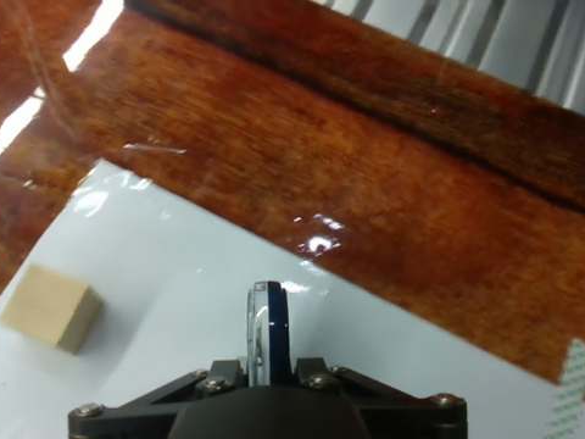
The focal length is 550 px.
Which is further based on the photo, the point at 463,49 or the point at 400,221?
the point at 463,49

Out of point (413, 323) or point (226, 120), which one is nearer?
point (413, 323)

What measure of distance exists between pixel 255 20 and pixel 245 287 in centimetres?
17.6

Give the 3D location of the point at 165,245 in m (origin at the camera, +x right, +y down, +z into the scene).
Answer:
(-0.068, 0.014, 0.292)

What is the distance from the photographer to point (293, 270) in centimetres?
29.2

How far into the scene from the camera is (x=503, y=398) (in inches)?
10.86

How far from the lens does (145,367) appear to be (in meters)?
0.269

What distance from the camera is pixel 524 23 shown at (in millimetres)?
367

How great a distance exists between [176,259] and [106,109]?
0.103 meters

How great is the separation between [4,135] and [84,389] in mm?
151

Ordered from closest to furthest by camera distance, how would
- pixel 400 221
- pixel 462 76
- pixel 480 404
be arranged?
pixel 480 404 → pixel 400 221 → pixel 462 76

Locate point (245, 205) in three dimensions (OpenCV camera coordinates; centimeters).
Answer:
(-2.6, -0.8, 30.5)

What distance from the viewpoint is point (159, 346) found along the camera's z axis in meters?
0.273

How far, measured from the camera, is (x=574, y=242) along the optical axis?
0.309 meters

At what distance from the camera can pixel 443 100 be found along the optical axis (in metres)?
0.339

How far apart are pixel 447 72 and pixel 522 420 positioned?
0.204m

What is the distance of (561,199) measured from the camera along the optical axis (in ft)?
1.046
